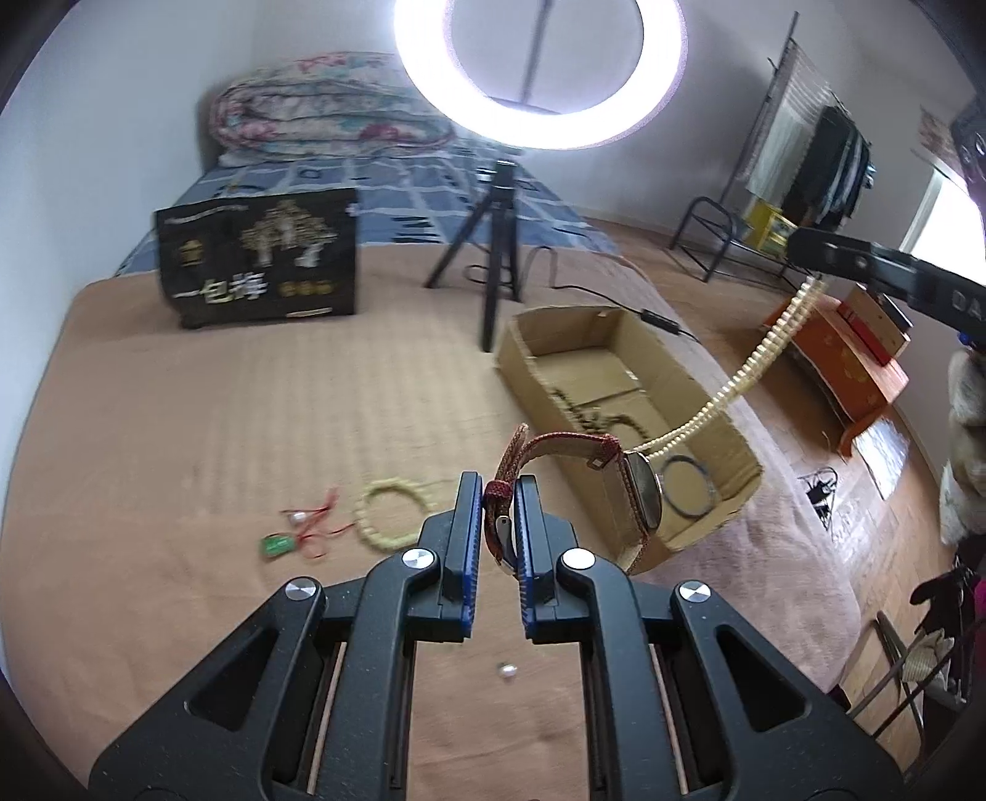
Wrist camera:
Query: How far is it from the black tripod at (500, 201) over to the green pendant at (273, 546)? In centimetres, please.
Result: 37.0 cm
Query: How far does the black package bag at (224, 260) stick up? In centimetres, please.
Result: 13.6 cm
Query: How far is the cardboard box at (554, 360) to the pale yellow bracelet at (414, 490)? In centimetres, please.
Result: 21.8 cm
